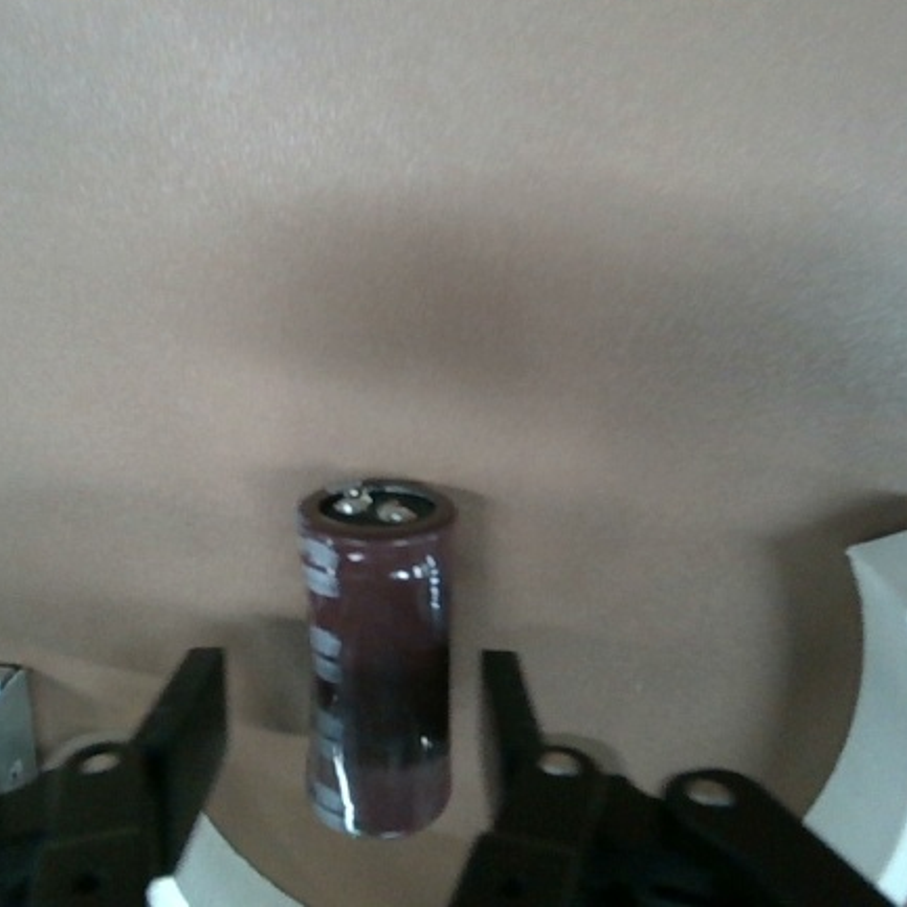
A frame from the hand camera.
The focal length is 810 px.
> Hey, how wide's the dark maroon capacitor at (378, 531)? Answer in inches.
1.0 inches
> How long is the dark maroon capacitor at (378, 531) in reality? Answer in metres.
0.065 metres
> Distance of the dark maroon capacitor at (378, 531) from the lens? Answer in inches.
5.5 inches
